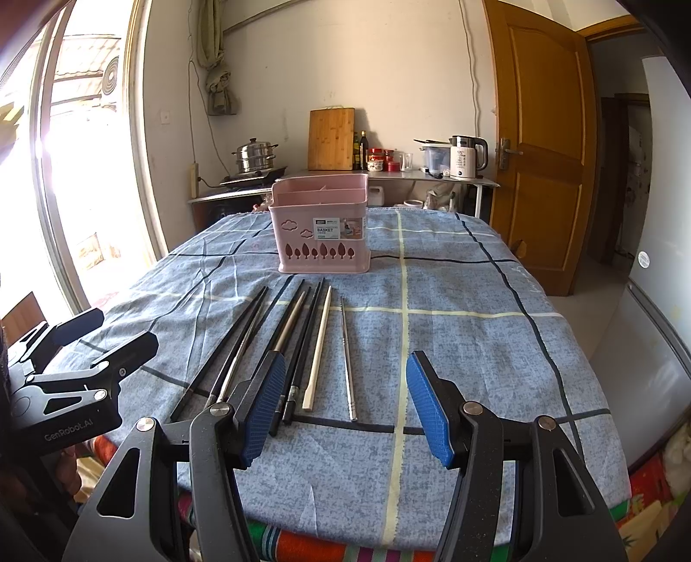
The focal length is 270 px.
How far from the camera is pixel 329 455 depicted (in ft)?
0.55

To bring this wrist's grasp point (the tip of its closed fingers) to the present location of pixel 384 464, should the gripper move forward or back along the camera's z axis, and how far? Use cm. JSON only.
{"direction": "forward", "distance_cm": 2.9}

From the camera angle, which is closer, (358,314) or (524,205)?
(358,314)

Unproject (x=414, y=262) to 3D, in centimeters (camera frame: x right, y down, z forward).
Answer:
(11.7, -4.6, 42.7)

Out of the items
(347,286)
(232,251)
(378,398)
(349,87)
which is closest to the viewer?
(378,398)

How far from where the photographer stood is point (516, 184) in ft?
3.92

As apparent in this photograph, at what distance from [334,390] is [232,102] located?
2.13m

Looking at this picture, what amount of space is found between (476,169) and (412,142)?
1.818 feet

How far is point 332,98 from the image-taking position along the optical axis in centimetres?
144.8

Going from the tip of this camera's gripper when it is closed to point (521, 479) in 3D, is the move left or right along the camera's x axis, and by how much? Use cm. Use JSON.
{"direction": "right", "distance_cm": 5.3}

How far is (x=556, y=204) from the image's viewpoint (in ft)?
3.88

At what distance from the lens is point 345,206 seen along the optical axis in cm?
35.8

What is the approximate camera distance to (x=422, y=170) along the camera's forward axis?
150.9 cm

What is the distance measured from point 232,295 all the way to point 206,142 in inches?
67.49

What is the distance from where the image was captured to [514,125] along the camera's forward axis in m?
1.02

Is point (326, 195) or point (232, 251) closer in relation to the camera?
point (326, 195)

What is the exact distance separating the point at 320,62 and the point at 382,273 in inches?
70.34

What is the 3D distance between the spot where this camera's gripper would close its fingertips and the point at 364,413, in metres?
0.10

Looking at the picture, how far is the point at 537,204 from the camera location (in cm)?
121.9

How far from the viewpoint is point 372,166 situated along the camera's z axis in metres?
1.53

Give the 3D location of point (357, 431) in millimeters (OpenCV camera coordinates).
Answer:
(11, 109, 186)

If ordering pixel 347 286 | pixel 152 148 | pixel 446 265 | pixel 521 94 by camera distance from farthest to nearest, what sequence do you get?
pixel 152 148
pixel 521 94
pixel 446 265
pixel 347 286

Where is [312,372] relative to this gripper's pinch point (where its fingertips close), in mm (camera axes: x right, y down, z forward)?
(-30, 40, 109)

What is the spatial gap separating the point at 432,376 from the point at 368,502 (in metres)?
0.12

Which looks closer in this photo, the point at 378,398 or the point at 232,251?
the point at 378,398

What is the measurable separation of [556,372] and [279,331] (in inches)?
12.06

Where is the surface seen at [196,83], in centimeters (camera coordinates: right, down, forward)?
(-99.8, -140.4, 118.2)
